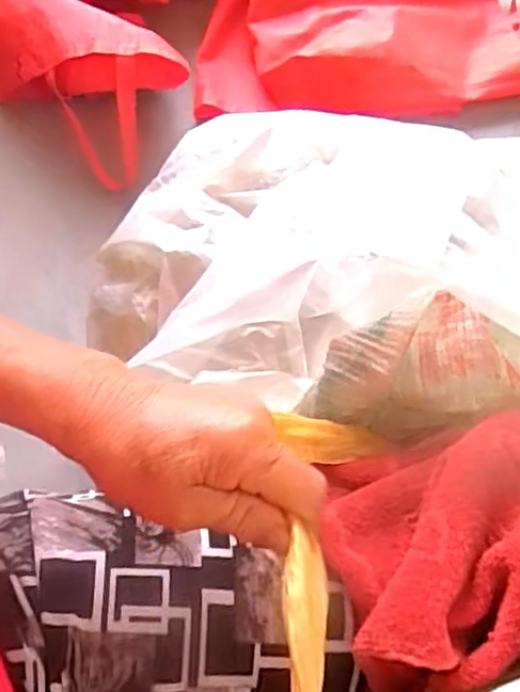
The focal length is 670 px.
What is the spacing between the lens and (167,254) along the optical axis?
57.6cm

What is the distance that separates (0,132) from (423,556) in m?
0.887

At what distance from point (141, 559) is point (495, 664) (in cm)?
19.1

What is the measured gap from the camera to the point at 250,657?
1.240 feet

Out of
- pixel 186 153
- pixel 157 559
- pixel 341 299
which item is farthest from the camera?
pixel 186 153

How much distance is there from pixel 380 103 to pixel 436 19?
18.7 centimetres

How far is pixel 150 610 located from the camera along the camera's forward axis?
374 mm

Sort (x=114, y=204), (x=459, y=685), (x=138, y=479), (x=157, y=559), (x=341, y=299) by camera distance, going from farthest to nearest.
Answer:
(x=114, y=204)
(x=341, y=299)
(x=157, y=559)
(x=459, y=685)
(x=138, y=479)

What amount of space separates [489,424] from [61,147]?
758mm

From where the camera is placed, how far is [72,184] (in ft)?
2.968

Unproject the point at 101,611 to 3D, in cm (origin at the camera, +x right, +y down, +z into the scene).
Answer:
(-8.5, 14.1, 37.0)

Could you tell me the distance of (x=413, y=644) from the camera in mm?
336

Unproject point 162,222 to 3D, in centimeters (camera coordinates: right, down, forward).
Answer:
(-8.9, -11.4, 60.3)

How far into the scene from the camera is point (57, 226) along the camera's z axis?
0.878m

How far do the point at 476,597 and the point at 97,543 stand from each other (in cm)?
20.8

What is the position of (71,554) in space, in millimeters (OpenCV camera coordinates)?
(-106, 115, 384)

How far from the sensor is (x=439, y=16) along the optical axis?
96.8 cm

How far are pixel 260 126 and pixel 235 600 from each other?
1.560ft

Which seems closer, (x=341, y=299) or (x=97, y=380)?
(x=97, y=380)

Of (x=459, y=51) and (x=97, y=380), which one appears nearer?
(x=97, y=380)

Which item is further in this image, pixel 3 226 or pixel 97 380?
pixel 3 226

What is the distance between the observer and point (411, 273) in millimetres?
443

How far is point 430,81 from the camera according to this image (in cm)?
89.1
